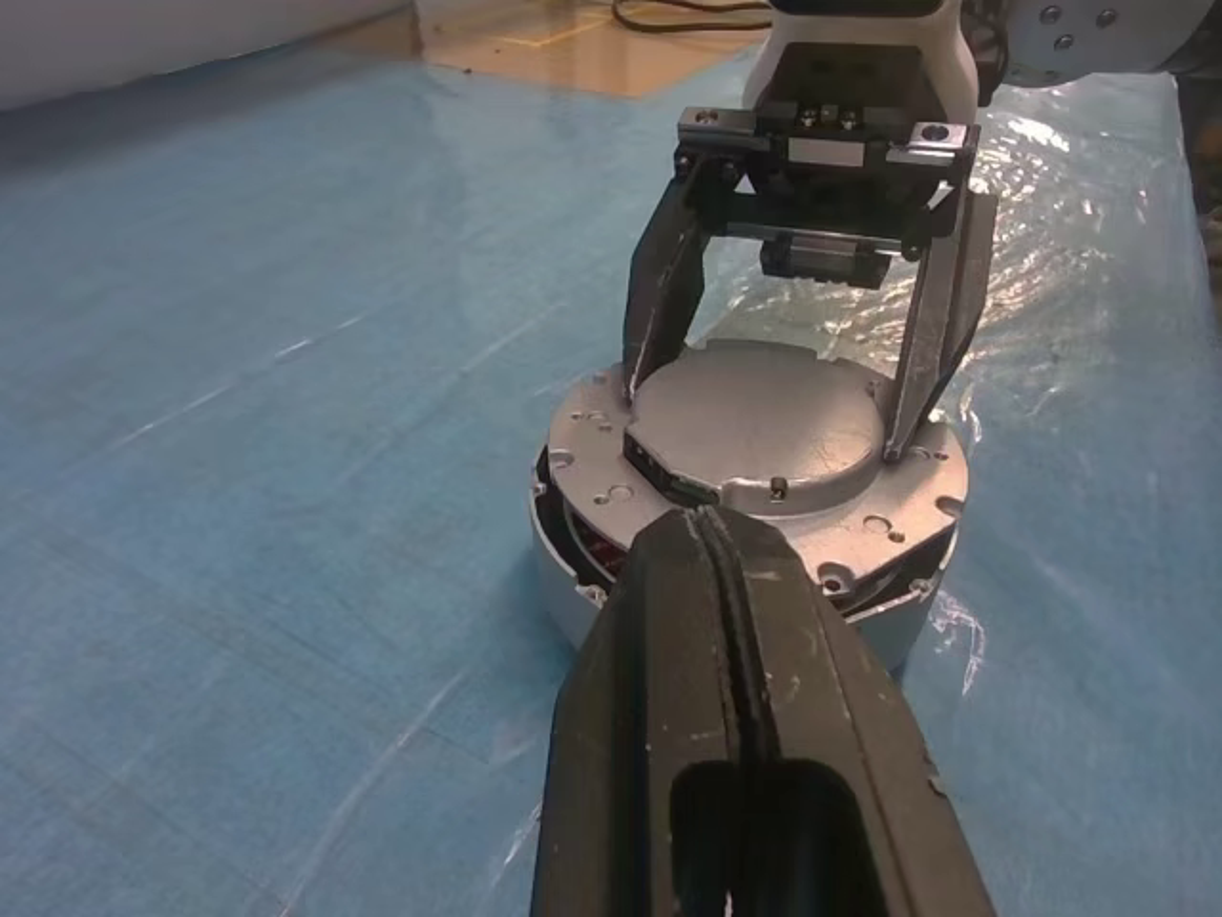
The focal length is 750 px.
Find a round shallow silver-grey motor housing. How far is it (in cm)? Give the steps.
Pixel: (766, 430)
Endpoints: (533, 481), (957, 517)
Apparent size = sqrt((957 - 533)**2 + (517 - 481)**2) = 426 px
Actual size ~ 9.3 cm
Depth = focal length * actual size / apparent size = 750 * 9.3 / 426 = 16.4 cm
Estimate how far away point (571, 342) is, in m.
0.293
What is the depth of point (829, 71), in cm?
19.4
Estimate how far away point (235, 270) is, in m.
0.346
